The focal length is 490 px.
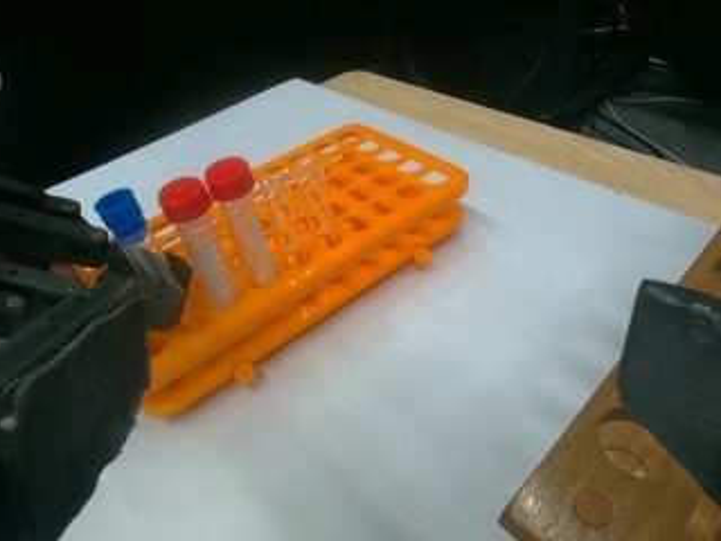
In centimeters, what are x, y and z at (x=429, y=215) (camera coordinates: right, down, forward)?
(4.3, -3.5, 31.2)

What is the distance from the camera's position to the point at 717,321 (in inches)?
2.80

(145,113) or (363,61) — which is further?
(363,61)

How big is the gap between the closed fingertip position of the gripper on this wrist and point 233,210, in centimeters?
12.9

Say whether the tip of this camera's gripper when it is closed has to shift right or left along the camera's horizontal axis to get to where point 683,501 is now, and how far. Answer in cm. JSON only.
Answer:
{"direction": "right", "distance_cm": 8.3}

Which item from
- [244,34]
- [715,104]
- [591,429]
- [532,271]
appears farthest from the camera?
[715,104]

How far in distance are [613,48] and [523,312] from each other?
1.713 m

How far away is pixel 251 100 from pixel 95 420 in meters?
0.551

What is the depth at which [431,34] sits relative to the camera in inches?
58.86

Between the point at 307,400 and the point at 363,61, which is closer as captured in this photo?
the point at 307,400

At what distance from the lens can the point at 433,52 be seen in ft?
5.012

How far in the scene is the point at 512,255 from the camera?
1.097ft

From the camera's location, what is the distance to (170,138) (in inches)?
20.33

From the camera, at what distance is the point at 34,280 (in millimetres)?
192

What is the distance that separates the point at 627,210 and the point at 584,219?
0.104 feet

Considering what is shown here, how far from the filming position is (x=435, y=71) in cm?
156.1

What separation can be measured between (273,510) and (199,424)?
6.5cm

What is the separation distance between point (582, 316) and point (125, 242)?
9.74 inches

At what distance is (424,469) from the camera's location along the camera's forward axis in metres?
0.232

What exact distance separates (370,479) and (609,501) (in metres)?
0.119

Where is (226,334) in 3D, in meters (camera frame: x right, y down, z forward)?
(-0.068, 0.033, 0.245)

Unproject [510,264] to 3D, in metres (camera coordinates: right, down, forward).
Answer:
(0.098, -0.004, 0.328)

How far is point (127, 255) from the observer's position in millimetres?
205

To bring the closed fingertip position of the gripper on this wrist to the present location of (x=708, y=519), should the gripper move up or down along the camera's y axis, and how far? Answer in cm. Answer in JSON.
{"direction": "down", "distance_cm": 5.8}

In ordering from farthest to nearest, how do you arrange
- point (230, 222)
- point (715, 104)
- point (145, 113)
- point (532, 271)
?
1. point (715, 104)
2. point (145, 113)
3. point (532, 271)
4. point (230, 222)

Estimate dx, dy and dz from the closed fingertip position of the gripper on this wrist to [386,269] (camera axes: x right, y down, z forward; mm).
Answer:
(13, -7, 198)

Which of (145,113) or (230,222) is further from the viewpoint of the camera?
(145,113)
